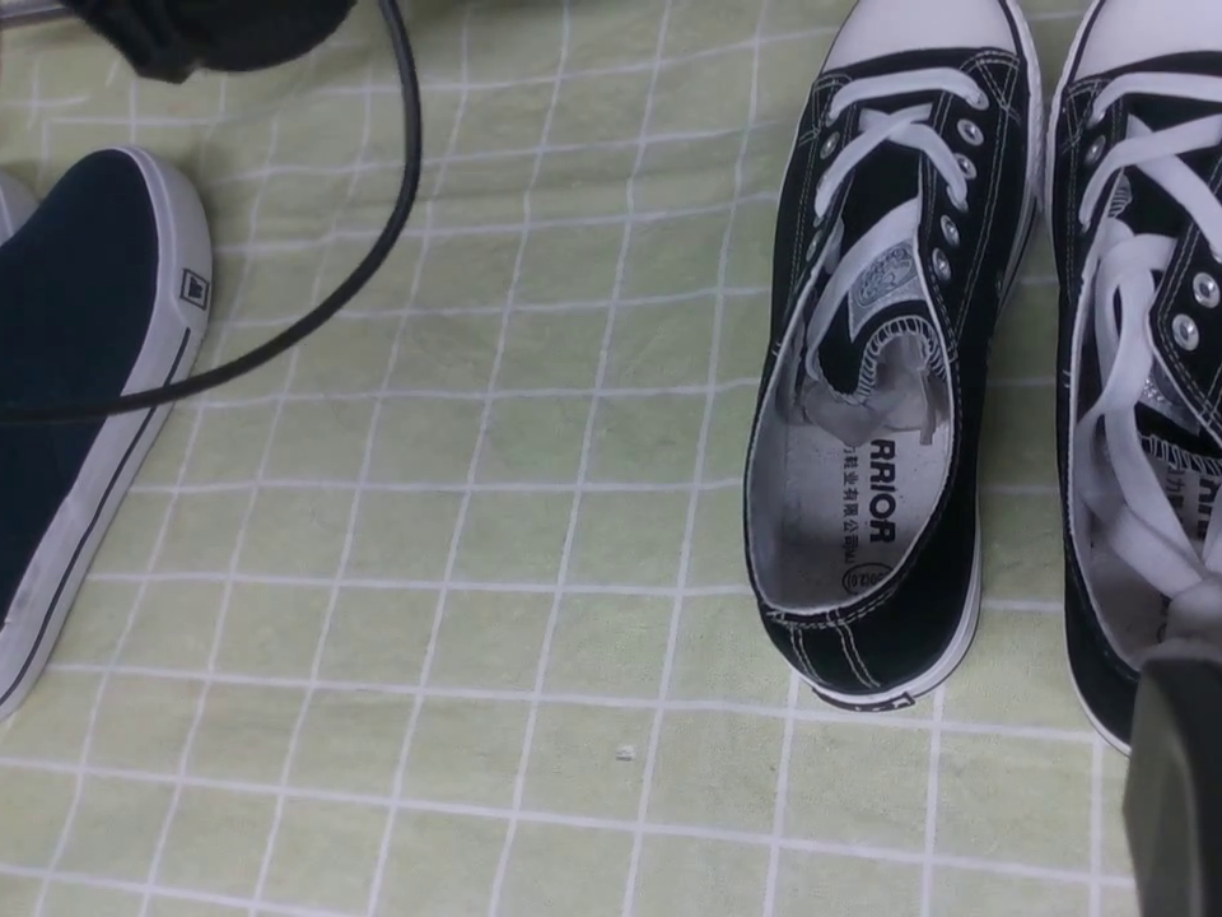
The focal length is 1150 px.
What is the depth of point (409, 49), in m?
0.558
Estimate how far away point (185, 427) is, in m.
0.514
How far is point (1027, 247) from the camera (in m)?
0.413
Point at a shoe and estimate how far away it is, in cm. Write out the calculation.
Position in the image: (909, 186)
Edges: (771, 332), (986, 363)
Size in the image = sqrt((986 - 771)^2 + (363 - 332)^2) = 217 px
Physical size: about 6.4 cm
Depth = focal length * physical size / size in the image = 1150 * 6.4 / 217 = 33.9 cm
